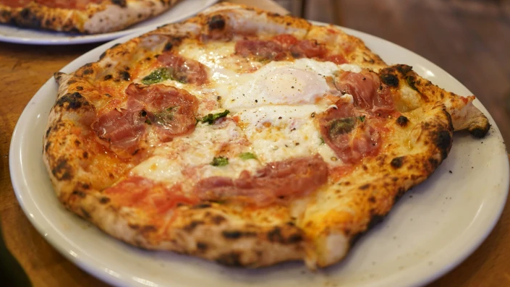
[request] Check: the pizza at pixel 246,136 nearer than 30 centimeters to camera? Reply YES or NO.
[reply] NO
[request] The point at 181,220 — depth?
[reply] 38.1 centimeters
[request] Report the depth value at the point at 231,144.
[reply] 44.6 centimeters
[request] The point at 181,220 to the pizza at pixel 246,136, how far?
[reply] 9.6 centimeters
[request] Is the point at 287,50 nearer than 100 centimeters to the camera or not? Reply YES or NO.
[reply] YES
